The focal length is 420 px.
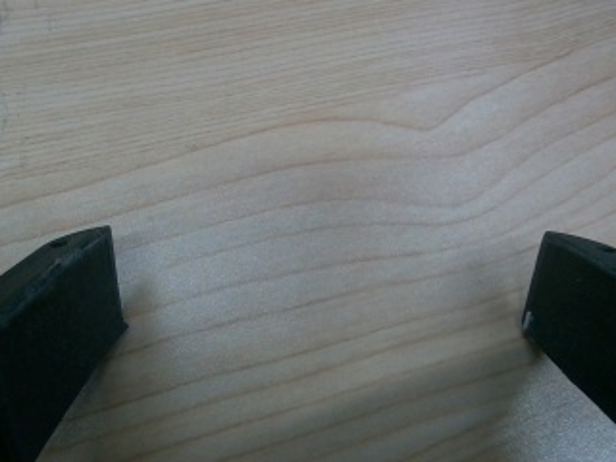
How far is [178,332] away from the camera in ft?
0.308

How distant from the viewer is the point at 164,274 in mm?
99

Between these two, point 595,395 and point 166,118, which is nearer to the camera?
point 595,395

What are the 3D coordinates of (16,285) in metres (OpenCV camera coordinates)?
(-0.045, 0.008, 0.061)

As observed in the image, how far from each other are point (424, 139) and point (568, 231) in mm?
44

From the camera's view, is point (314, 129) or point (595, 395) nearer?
point (595, 395)

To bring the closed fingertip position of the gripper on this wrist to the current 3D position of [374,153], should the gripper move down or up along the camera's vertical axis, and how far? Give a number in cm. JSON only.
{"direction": "up", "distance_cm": 2.9}

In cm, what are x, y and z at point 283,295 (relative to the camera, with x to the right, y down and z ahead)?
(-0.6, 1.5, 9.9)

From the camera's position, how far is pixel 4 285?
0.061 m

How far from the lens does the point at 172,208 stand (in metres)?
0.107

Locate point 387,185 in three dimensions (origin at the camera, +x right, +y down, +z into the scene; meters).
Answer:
(0.021, -0.012, 0.113)

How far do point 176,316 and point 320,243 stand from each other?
0.039 m

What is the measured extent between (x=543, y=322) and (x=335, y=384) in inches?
1.72

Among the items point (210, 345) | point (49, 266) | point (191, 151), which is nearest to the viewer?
point (49, 266)

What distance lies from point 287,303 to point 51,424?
2.04 inches

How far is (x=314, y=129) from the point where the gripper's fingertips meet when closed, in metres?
0.037

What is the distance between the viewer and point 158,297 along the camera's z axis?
97mm

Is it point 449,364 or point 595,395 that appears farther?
point 449,364

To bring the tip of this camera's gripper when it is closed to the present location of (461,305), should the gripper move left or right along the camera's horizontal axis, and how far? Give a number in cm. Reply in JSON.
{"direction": "right", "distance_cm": 3.3}

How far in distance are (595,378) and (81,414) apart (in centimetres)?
9.8

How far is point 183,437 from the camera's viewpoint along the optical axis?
3.34 inches

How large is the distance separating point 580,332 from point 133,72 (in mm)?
131

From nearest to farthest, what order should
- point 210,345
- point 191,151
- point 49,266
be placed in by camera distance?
point 49,266 < point 210,345 < point 191,151

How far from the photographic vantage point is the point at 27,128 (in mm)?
114

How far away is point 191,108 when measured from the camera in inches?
4.73

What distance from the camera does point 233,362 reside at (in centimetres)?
9.2

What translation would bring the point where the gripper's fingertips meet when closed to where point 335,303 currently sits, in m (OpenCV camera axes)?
(0.004, 0.009, -0.015)
